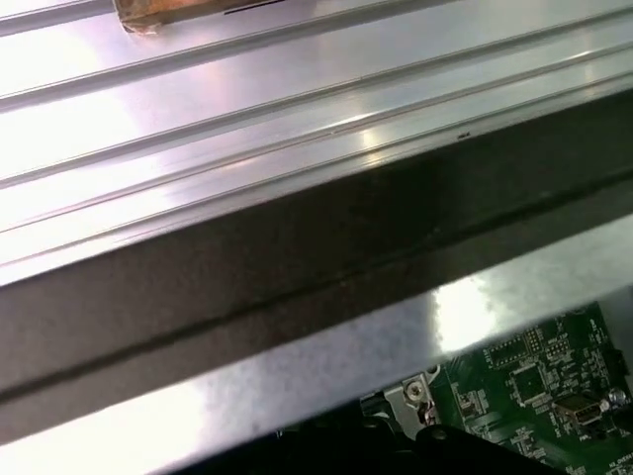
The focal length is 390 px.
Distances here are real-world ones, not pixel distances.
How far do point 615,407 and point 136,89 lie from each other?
291 millimetres

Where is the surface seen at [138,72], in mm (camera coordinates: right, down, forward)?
(-91, -87, 201)

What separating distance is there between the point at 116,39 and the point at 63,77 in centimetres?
3.3

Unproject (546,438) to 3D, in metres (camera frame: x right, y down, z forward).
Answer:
(0.114, 0.097, 0.190)

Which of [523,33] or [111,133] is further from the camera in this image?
[523,33]

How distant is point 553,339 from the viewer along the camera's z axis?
0.641 feet

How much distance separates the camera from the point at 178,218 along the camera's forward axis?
0.198m

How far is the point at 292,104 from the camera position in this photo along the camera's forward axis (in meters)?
0.210

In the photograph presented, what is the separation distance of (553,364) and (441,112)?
0.145 m

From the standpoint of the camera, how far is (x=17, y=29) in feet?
0.642

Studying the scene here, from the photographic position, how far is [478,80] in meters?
0.224

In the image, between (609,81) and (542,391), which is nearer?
(542,391)

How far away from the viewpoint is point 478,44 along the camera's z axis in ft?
0.734

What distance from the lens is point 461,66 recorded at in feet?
0.731

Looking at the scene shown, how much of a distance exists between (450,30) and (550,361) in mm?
187

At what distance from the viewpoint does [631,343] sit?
21.6cm

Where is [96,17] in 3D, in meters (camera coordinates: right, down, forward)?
(-0.113, -0.116, 0.201)

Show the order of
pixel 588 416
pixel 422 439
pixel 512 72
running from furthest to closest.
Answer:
pixel 512 72 → pixel 588 416 → pixel 422 439

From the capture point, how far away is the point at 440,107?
0.724 ft

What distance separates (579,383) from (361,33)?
21.7cm

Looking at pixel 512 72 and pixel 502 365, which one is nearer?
pixel 502 365

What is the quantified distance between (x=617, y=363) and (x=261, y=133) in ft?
0.714

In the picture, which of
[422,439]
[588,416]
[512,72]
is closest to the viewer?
[422,439]
